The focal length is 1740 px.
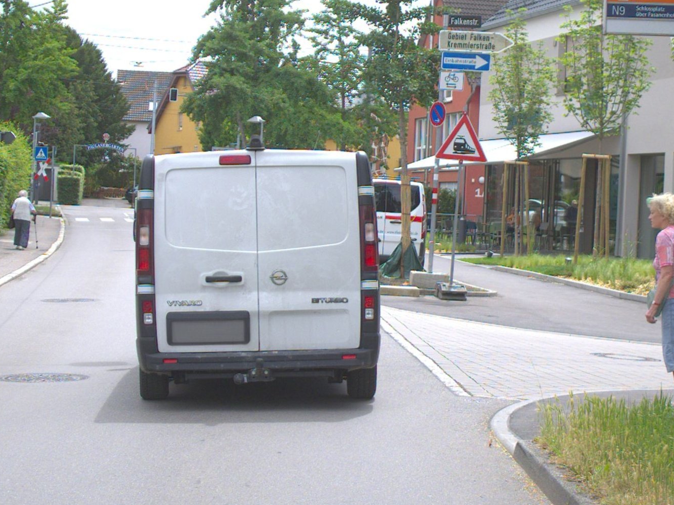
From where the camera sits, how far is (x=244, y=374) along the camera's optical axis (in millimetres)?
12448

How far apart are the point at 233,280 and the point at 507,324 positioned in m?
11.9

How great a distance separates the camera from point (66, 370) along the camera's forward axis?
16696 millimetres

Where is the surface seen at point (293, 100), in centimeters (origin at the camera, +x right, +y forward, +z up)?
(-172, 6831, 596)

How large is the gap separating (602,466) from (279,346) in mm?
3879

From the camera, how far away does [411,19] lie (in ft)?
103

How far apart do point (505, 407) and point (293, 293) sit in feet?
7.25

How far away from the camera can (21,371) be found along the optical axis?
53.7ft

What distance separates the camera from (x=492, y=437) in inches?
458

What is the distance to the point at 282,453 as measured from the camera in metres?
11.0

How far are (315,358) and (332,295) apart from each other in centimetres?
46

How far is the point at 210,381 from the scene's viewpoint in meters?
12.5

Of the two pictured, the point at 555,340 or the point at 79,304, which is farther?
the point at 79,304

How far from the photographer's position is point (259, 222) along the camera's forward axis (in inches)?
493

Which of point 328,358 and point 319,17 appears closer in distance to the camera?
point 328,358

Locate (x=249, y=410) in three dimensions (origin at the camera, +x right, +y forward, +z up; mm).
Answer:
(-661, 13208, -1197)

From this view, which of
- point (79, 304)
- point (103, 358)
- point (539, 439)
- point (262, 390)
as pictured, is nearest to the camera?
point (539, 439)

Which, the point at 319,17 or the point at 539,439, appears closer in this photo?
the point at 539,439

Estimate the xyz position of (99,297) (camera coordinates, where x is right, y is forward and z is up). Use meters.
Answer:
(-3.63, 26.55, -0.69)

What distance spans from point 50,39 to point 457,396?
64.7 m

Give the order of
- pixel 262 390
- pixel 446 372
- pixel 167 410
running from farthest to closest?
pixel 446 372 > pixel 167 410 > pixel 262 390

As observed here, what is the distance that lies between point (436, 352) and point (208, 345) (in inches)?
246

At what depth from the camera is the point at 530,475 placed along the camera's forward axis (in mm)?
10088
